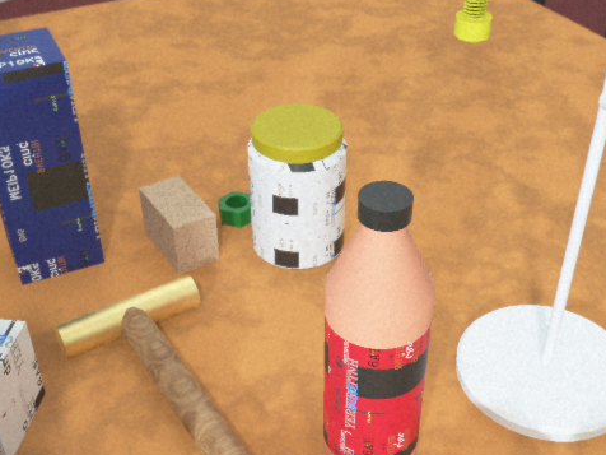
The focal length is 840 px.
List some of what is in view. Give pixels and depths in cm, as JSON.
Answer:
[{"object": "box", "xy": [33, 151], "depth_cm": 64.7}, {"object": "jar", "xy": [297, 185], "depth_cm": 66.4}]

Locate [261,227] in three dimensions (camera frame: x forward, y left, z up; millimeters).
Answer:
(706, 35, 0)

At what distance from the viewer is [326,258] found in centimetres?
71.8

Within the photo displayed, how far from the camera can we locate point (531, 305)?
26.11 inches

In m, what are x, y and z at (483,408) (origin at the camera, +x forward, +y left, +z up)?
(0.587, -0.127, -0.127)

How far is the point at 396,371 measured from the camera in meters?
0.485

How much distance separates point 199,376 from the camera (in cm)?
62.3

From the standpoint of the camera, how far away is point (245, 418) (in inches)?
23.24

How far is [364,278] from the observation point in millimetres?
458

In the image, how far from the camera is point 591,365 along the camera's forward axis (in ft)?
2.000

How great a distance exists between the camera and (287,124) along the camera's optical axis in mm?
679

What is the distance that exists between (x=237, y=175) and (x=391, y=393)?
39.9 cm
